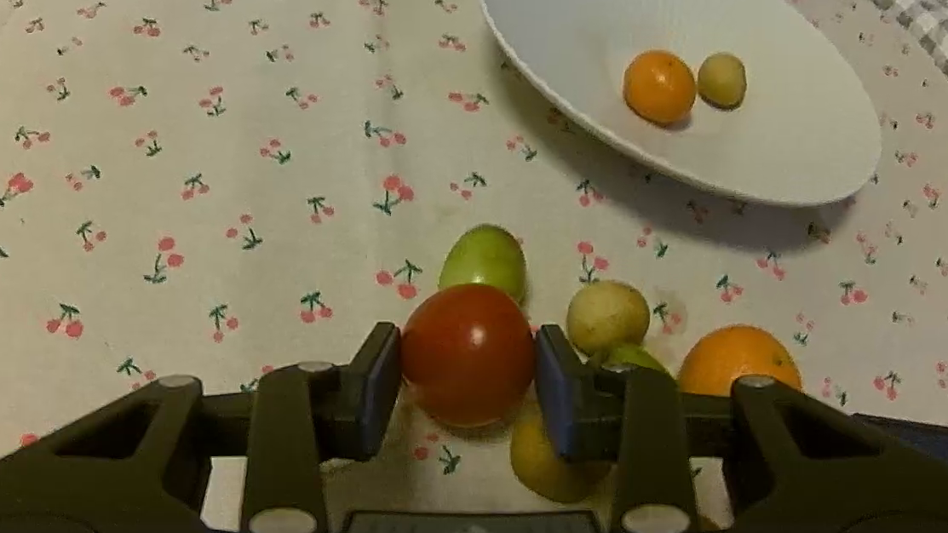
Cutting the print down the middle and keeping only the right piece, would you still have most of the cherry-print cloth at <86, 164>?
No.

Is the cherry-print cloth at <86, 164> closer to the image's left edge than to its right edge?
Yes.

